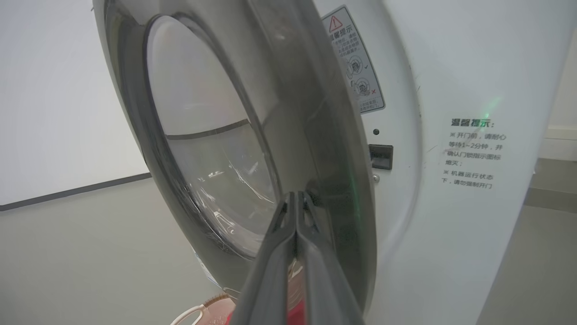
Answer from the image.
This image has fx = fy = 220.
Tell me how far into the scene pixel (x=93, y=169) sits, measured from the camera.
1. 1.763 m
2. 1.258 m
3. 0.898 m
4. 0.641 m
2
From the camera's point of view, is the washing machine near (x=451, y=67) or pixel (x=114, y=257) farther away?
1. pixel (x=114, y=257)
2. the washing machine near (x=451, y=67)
1
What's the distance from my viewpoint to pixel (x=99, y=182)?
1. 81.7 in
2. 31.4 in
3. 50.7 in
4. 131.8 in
3
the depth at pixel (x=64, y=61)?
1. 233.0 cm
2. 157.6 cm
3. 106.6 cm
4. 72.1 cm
3
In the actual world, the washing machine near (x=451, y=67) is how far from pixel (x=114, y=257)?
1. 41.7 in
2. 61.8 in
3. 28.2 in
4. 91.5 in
1
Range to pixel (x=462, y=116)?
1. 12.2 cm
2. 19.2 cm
1
